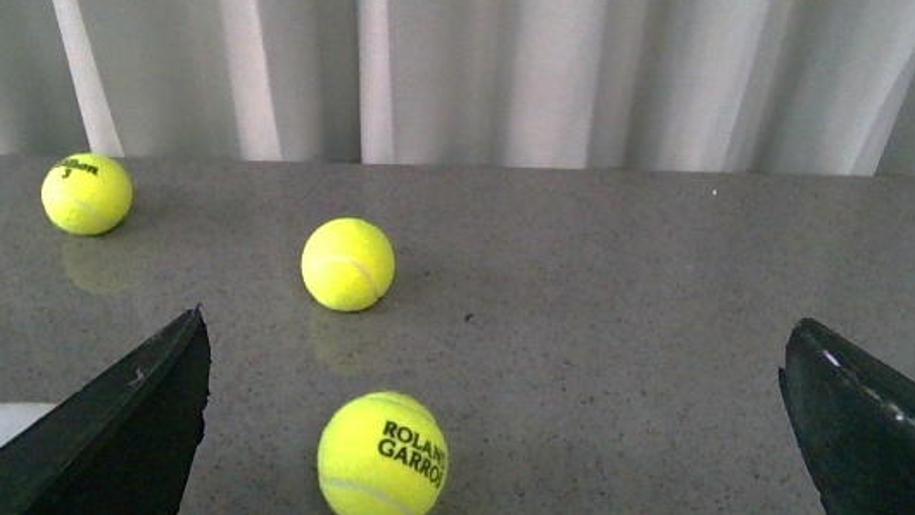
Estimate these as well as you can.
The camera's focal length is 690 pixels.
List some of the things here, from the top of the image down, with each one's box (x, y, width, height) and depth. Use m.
1. yellow tennis ball: [41, 152, 92, 83]; 0.551 m
2. yellow tennis ball: [300, 218, 95, 93]; 0.480 m

